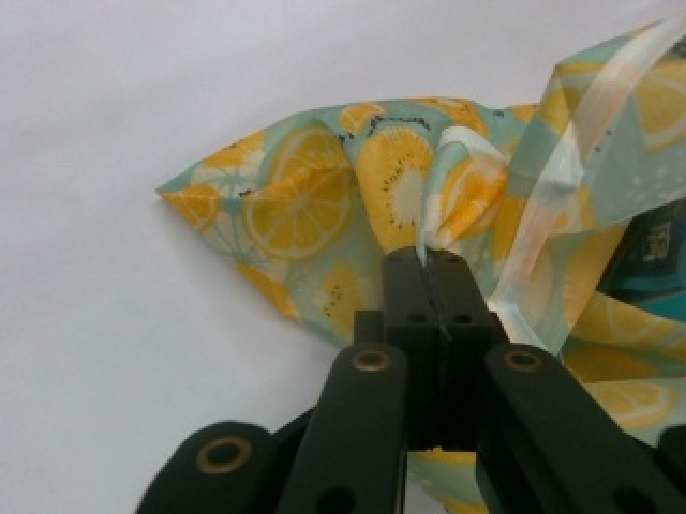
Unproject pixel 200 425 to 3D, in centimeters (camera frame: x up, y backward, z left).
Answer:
(-6.7, -18.8, 5.6)

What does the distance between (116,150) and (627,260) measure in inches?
8.46

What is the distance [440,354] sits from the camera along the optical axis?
0.265ft

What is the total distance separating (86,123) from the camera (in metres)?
0.216

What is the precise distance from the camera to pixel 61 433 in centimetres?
17.7

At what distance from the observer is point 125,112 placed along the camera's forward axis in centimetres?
22.2

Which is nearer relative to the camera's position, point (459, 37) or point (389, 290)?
point (389, 290)

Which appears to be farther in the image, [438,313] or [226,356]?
[226,356]

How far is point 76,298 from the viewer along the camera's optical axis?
0.632ft

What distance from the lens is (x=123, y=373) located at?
0.616 ft

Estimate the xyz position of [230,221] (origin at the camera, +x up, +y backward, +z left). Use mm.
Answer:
(14, -191, 45)

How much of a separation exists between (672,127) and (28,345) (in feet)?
0.732

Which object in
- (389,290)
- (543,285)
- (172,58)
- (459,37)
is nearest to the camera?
(389,290)

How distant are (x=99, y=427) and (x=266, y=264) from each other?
8.7cm

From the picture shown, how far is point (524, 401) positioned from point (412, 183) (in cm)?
11.3

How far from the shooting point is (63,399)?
0.181 metres

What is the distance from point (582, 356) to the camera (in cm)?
16.1

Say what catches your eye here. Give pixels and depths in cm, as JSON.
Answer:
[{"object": "printed fabric", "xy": [434, 219], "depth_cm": 13.5}, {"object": "pale strap", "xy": [552, 202], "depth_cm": 11.6}]
